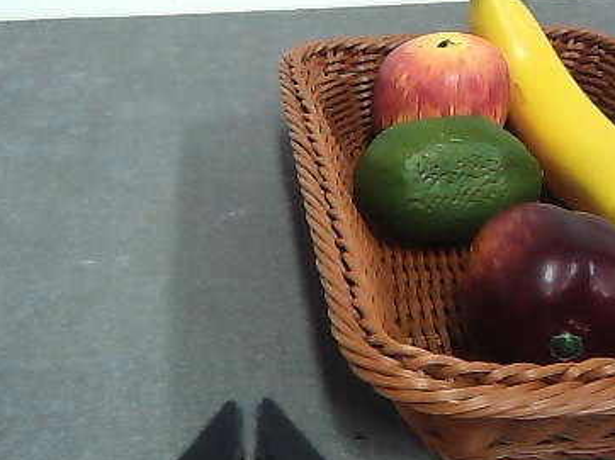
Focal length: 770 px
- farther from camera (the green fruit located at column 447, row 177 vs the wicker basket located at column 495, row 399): the green fruit
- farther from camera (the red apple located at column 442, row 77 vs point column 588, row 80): point column 588, row 80
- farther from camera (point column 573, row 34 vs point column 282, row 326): point column 573, row 34
